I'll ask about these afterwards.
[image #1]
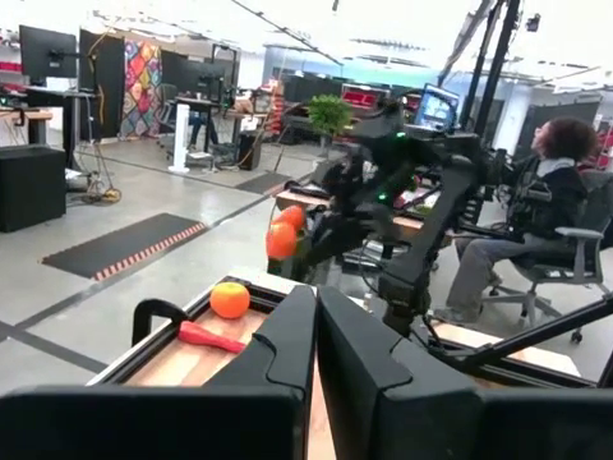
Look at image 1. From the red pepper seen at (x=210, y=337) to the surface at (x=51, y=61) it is 4.15m.
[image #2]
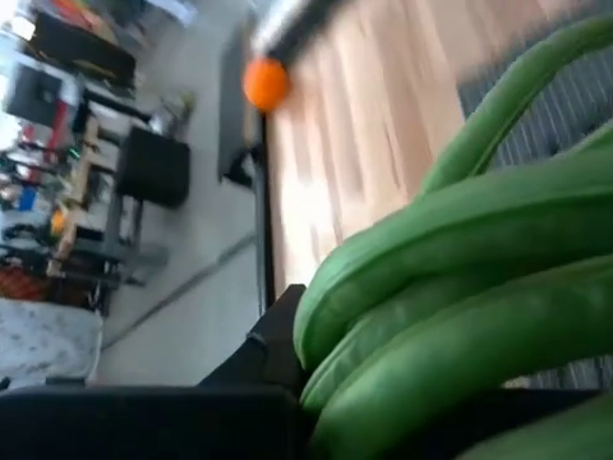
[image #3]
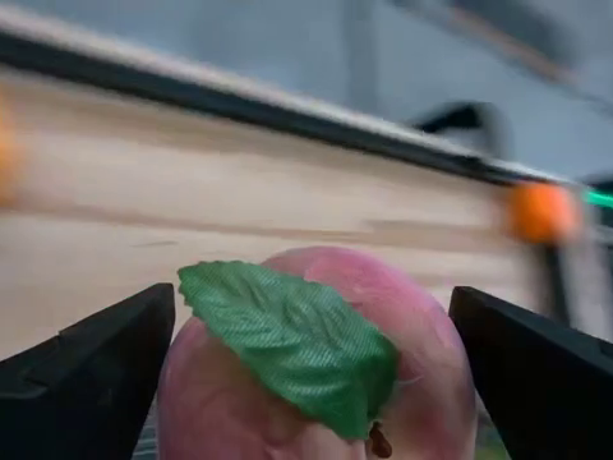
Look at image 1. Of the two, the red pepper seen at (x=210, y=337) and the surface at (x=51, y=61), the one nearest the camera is the red pepper seen at (x=210, y=337).
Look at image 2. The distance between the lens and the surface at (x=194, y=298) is 2.93m.
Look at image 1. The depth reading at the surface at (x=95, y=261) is 2.79m.
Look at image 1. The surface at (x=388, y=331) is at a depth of 0.08m.
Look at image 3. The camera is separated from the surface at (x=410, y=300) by 0.09m.
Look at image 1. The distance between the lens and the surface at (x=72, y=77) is 3.95m.
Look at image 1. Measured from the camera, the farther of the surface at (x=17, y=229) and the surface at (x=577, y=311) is the surface at (x=17, y=229).
